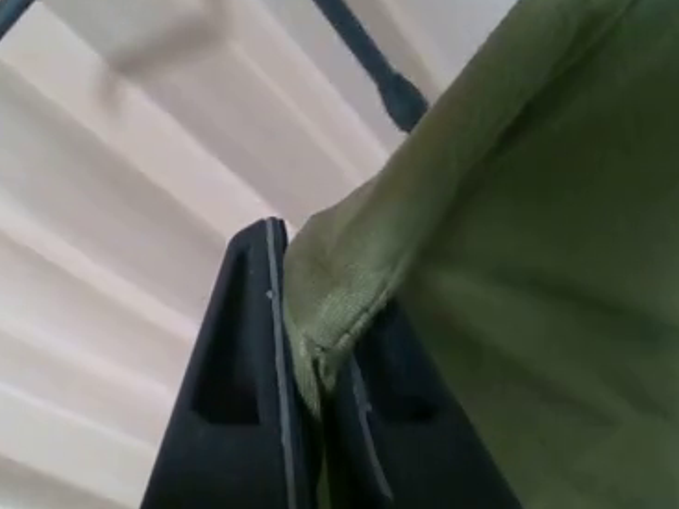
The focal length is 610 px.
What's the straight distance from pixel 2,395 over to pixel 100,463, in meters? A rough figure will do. About 0.32m apart.
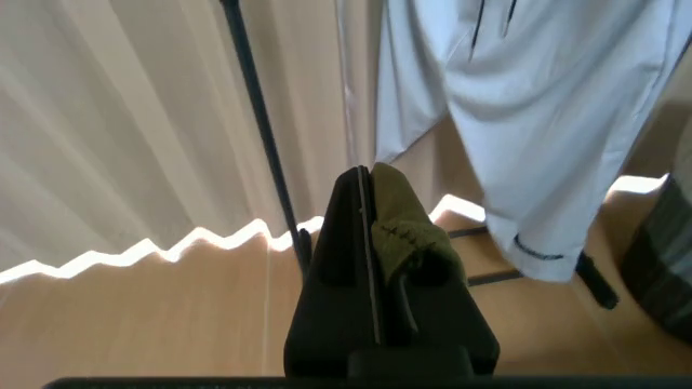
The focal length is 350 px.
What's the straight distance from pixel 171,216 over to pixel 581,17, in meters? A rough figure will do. About 1.06m apart.
